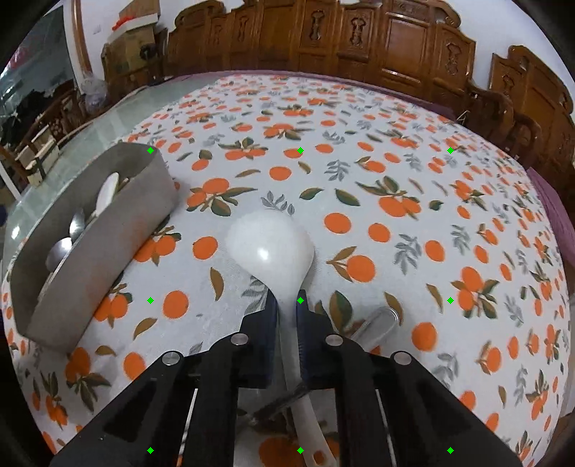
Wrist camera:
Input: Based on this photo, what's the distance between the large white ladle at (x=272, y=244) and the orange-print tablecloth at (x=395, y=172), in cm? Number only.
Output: 16.8
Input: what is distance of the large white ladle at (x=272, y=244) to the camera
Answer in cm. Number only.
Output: 13.0
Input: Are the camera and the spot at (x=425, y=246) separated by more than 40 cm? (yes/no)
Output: No
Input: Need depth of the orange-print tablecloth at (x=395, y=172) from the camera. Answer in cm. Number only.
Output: 21.1
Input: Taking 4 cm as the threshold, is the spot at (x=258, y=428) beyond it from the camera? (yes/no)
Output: Yes
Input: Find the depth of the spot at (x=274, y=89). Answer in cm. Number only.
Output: 38.3
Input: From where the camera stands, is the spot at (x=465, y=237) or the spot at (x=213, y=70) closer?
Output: spot at (x=465, y=237)
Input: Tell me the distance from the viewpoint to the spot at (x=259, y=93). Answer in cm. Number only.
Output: 36.9
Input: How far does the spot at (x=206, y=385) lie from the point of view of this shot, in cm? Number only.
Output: 5.4
